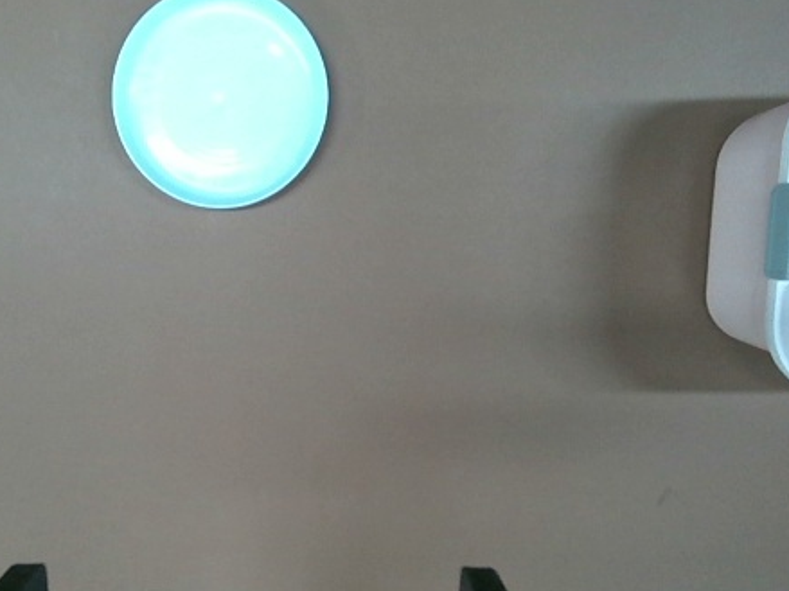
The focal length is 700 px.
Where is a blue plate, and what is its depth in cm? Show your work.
Position in the image: (221, 76)
Endpoints: (112, 96), (328, 96)
Size in the image = 328 − 112 = 216 px
Actual size ≈ 18.5 cm
Depth = focal length × actual size ÷ size in the image = 700 × 18.5 ÷ 216 = 60.0 cm
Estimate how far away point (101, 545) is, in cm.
68.4
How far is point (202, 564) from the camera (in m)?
0.685
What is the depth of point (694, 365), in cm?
63.4
